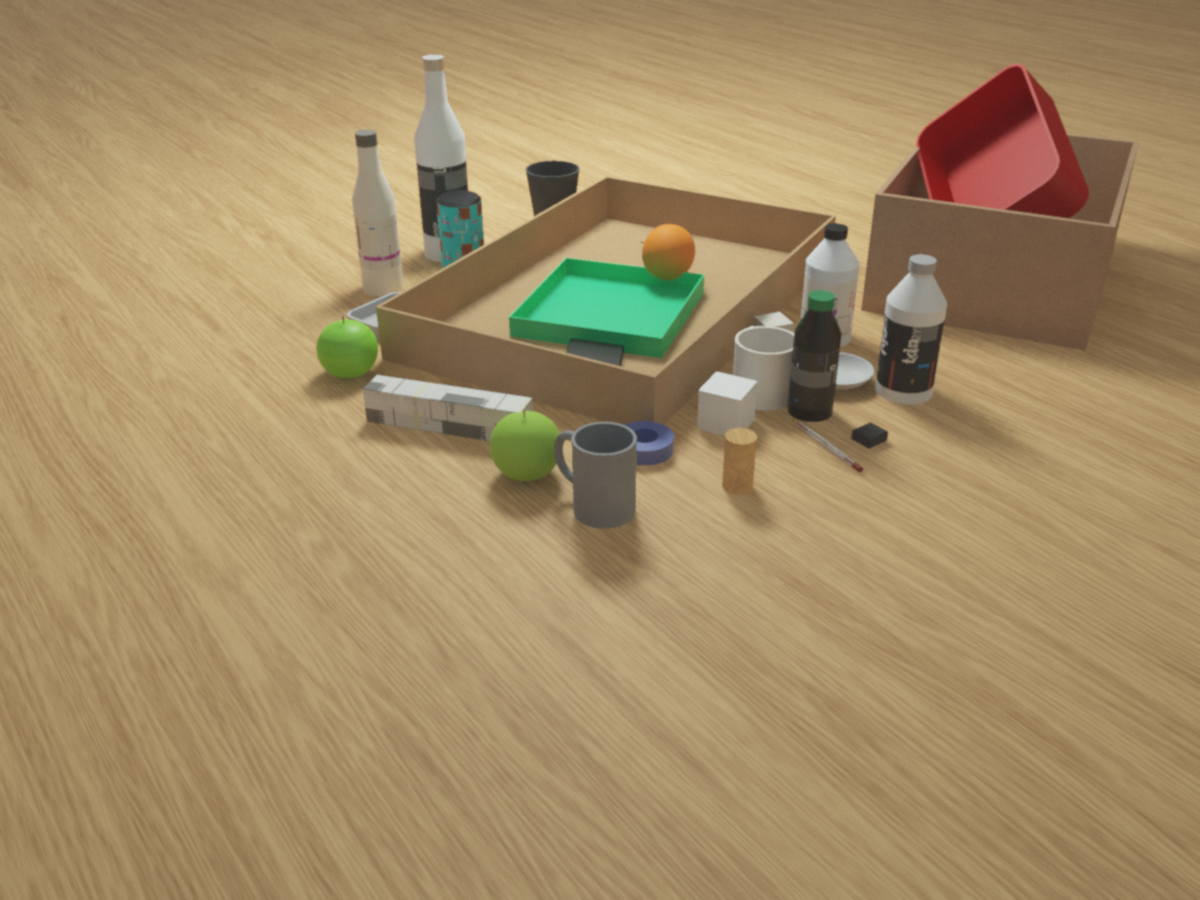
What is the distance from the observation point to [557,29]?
328.0cm

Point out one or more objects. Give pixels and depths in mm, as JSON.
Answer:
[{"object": "cup", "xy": [551, 183], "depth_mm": 1829}, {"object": "bottle", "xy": [834, 276], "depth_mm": 1462}]

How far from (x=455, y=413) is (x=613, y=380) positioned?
0.185 m

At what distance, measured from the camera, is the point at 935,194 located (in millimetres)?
1649

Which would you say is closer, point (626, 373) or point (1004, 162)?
point (626, 373)

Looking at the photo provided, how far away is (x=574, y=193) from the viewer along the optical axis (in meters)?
1.864

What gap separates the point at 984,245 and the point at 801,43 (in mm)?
1808

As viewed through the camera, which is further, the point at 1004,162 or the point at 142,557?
the point at 1004,162

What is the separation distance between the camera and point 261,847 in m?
0.828

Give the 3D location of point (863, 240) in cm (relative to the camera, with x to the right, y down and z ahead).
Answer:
(42.6, -33.9, 184.7)

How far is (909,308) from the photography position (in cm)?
132.4

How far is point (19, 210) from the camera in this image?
200.0 cm

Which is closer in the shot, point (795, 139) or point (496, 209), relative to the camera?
point (496, 209)

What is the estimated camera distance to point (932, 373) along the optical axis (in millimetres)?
1372

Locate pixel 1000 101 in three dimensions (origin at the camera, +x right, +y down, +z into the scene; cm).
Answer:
(58.7, -51.1, 167.4)

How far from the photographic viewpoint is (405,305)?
1.504 metres

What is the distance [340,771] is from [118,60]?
2667 millimetres

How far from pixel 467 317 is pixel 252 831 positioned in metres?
0.893
